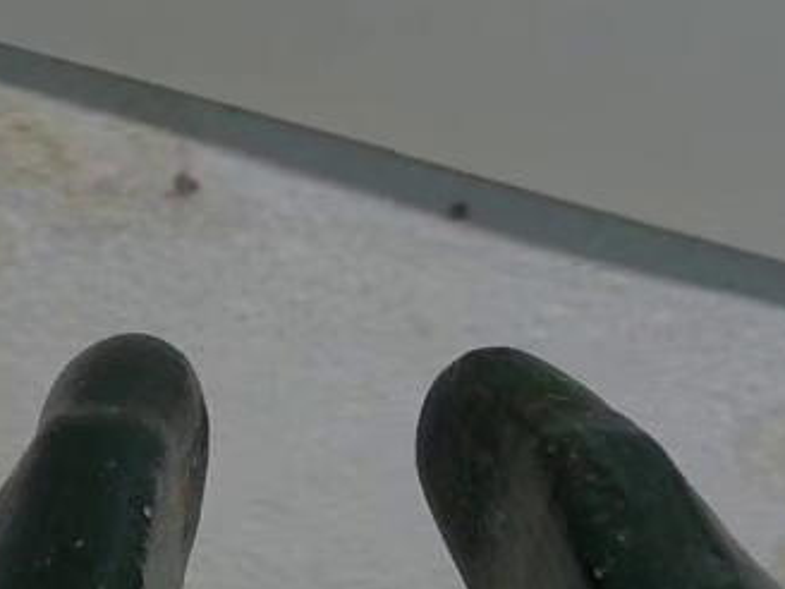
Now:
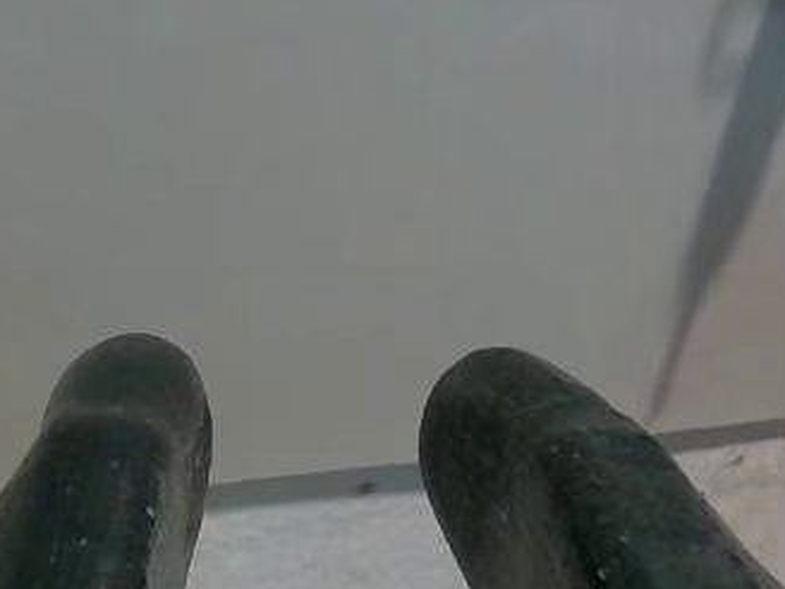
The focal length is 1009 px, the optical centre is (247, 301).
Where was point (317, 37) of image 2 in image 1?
out of view
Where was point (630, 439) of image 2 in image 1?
on the gripper
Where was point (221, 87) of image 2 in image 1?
out of view
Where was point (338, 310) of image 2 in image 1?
out of view
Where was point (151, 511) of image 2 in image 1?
on the gripper
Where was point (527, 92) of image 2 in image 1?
out of view
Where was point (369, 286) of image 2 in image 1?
out of view
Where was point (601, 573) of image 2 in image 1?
on the gripper
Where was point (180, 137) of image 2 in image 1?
out of view
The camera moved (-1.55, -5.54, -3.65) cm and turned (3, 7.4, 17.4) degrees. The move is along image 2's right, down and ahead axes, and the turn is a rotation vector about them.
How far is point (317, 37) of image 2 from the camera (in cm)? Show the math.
Match in image 1: out of view, so can't triangulate
Depth by eye ~ 17.4 cm
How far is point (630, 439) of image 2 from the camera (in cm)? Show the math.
Match in image 1: it moves with the camera, so can't triangulate
Depth by eye ~ 7.7 cm
